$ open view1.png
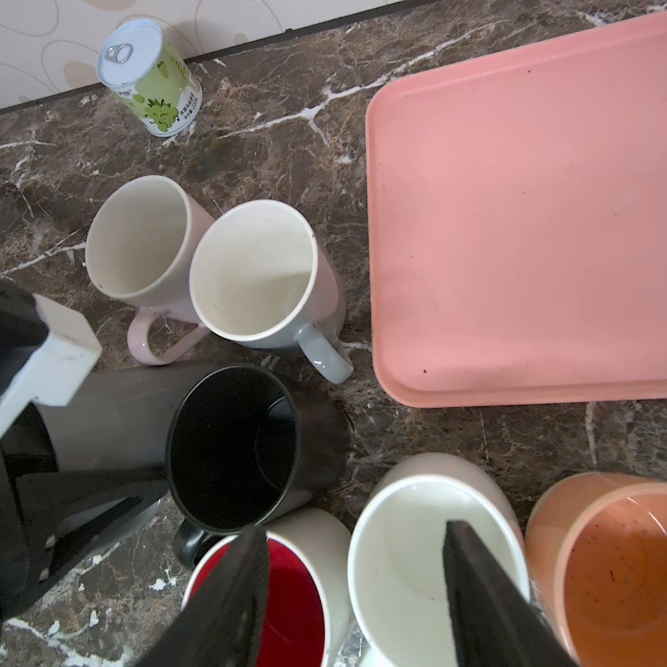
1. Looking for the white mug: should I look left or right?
Left
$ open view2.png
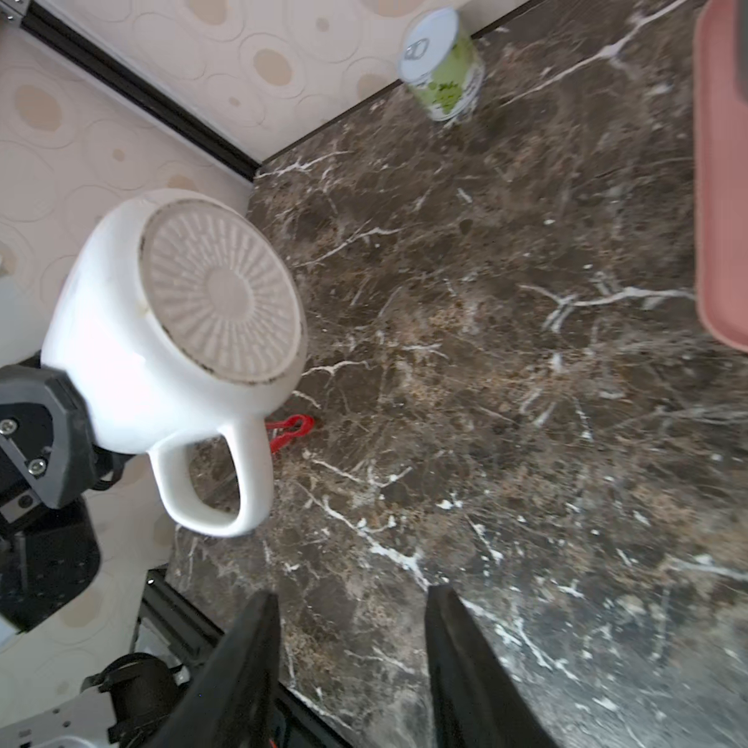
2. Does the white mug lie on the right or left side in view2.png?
Left
